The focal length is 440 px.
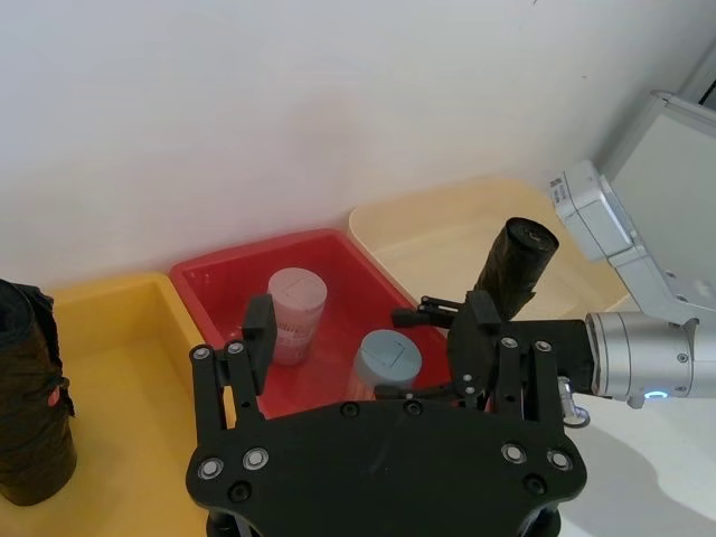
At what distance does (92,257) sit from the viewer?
1.067 ft

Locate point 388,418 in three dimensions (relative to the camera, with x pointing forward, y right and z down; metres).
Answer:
(0.113, 0.008, 0.038)

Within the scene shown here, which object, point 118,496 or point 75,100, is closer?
point 75,100

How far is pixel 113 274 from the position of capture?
1.147 ft

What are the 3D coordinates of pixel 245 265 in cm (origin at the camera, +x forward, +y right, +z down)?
(42.2, -10.7, -0.4)

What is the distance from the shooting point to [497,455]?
0.10 metres

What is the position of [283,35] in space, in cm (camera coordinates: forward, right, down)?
(32.3, -5.4, -17.3)

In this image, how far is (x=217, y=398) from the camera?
0.440ft

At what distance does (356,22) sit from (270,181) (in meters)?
0.15

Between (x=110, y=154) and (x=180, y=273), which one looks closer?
(x=110, y=154)

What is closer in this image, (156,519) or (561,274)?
(156,519)

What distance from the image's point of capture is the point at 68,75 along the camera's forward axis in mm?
248

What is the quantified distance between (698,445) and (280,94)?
0.60 metres

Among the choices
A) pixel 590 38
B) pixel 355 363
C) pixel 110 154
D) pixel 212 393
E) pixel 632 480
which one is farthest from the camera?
pixel 590 38

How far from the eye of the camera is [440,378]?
0.40 metres

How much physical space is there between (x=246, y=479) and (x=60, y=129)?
25.9cm

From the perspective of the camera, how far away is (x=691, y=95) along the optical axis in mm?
1107

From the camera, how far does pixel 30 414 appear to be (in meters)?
0.23

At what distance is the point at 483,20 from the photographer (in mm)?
456

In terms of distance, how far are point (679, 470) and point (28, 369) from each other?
0.60 metres

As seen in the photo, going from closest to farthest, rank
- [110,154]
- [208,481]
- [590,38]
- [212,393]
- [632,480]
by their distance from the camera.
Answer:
[208,481], [212,393], [110,154], [632,480], [590,38]

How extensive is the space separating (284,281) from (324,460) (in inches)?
11.44

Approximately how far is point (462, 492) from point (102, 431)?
0.32 m
